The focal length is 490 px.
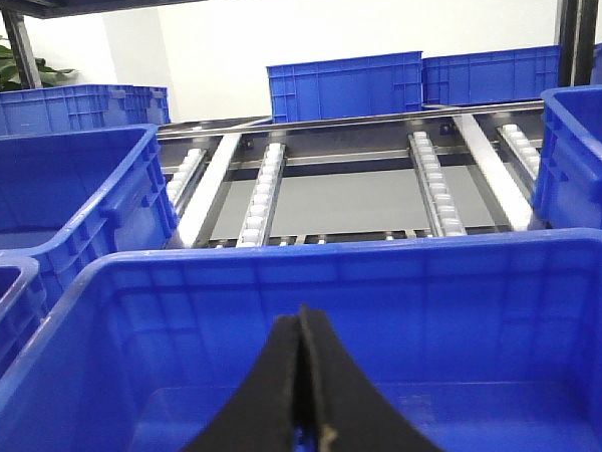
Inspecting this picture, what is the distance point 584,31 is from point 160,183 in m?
1.639

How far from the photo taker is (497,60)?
171.7 centimetres

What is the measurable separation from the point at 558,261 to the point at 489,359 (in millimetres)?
114

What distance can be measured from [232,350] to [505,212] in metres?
0.440

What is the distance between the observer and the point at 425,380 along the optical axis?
47.4 cm

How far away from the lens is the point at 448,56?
1.703m

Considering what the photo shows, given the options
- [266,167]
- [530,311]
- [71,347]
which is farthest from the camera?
[266,167]

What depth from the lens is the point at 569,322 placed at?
1.407 ft

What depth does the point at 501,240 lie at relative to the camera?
0.393 metres

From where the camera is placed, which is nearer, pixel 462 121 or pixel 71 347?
pixel 71 347

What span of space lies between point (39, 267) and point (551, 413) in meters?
0.465

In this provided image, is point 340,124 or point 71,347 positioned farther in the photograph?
point 340,124

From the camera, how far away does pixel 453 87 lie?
172.5cm

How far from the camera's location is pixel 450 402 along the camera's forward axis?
46.0cm

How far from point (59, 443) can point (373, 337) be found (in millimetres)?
261

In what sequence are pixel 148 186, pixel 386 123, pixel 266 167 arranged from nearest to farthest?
pixel 148 186, pixel 266 167, pixel 386 123

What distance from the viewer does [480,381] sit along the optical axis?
1.548ft

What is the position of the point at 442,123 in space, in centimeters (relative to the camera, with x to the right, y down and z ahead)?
(29.8, -21.6, 104.4)

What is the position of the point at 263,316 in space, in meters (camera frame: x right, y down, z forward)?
(-0.034, 0.081, 0.444)

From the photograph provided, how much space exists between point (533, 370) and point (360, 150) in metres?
0.693

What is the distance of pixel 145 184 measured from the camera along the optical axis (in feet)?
2.148

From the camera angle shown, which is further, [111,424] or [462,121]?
[462,121]

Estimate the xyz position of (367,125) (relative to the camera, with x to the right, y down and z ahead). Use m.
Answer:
(0.142, -0.215, 1.054)
